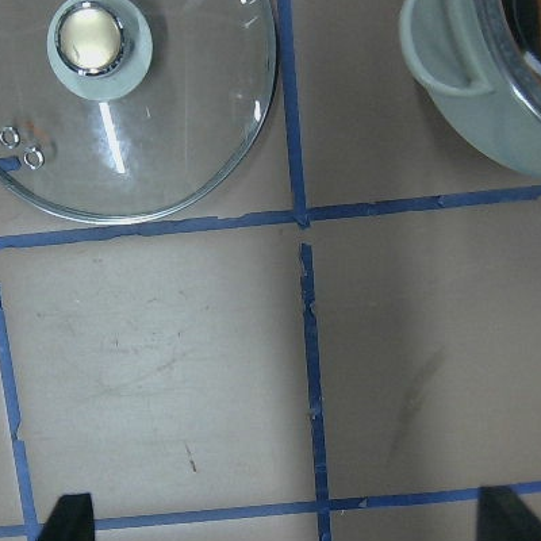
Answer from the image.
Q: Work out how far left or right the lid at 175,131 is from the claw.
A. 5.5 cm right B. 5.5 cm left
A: B. 5.5 cm left
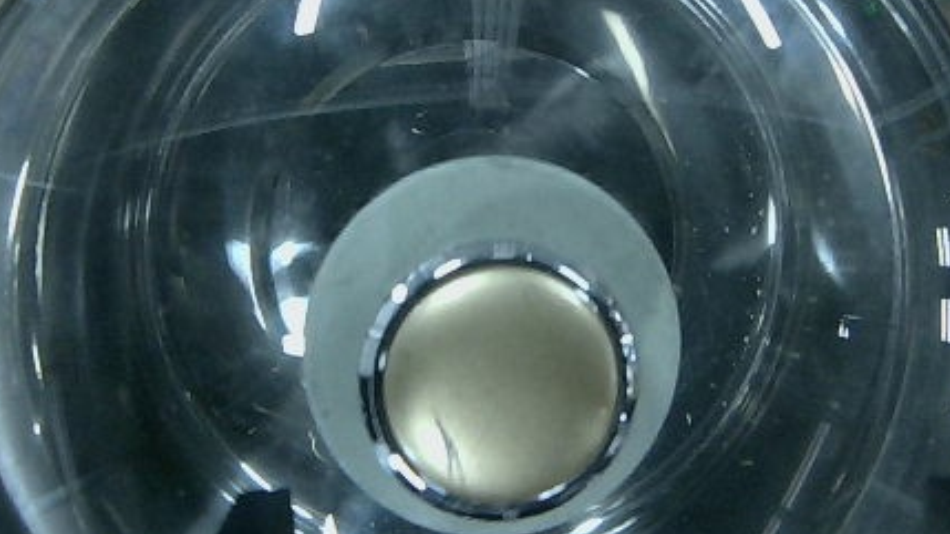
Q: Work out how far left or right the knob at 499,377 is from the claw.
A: 1.6 cm left
